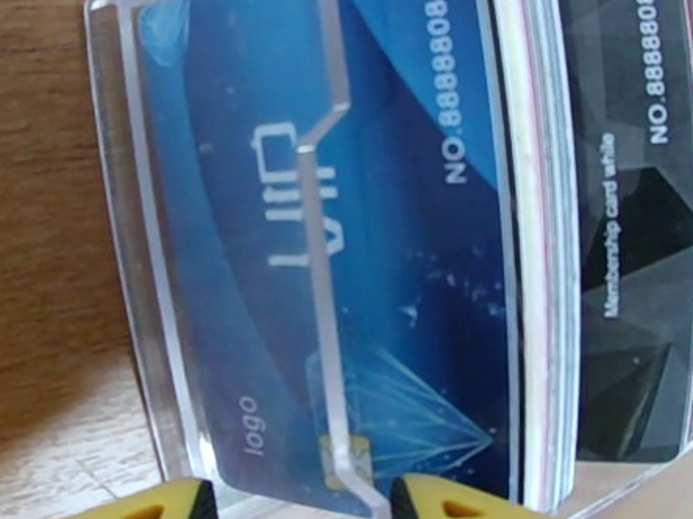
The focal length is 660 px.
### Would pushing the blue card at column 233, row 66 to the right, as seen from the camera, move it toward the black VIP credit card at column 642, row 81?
yes

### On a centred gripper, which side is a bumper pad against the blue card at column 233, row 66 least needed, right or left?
right

